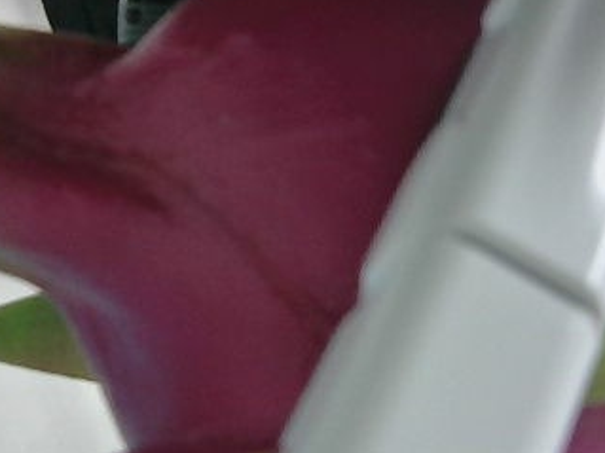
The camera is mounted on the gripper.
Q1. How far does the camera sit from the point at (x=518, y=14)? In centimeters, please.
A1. approx. 7.3 centimeters

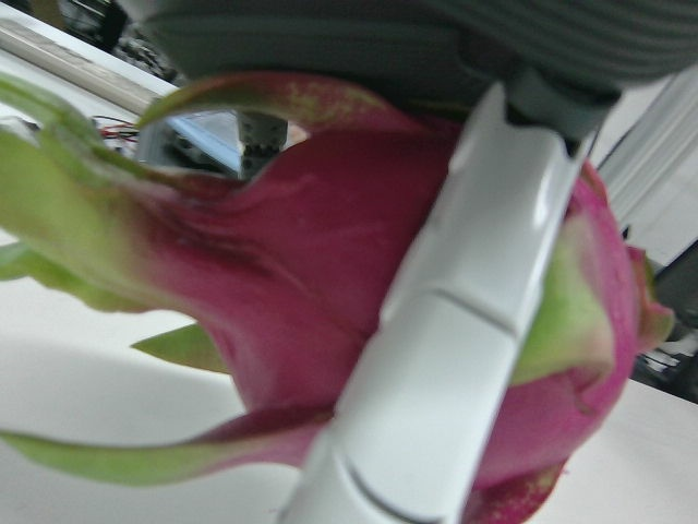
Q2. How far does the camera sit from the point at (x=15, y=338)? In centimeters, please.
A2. approx. 25.6 centimeters

